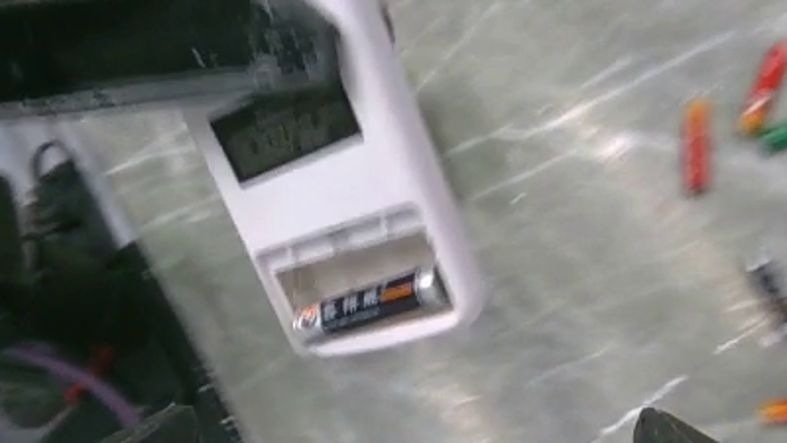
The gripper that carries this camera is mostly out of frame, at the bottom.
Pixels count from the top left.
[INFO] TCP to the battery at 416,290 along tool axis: 43 mm
